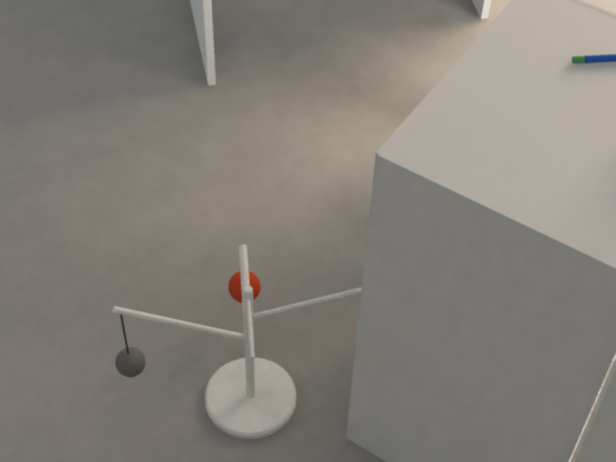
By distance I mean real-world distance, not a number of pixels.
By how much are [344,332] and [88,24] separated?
0.861 m

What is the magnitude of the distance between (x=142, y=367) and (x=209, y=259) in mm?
307

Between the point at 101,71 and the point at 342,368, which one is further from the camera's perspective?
the point at 101,71

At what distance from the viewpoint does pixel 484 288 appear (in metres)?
1.077

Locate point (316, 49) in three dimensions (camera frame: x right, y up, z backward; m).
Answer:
(0.015, 0.344, -2.001)

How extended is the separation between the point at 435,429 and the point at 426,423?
0.044 feet

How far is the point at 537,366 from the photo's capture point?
1109mm

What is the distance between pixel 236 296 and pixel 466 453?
402 millimetres

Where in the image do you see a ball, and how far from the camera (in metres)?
[130,362], 1.376 metres

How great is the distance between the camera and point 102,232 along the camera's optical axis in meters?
1.689

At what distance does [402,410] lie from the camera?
1324 mm

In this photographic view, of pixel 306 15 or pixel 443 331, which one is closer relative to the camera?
pixel 443 331

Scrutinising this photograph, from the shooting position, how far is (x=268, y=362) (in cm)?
151.8

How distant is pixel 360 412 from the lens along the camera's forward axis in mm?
1388

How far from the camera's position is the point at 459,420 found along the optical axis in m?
1.263

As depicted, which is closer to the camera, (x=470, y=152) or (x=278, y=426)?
(x=470, y=152)

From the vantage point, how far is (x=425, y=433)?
132.9 cm

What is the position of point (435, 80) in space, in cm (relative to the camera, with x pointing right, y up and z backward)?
(23.6, 27.8, -195.2)
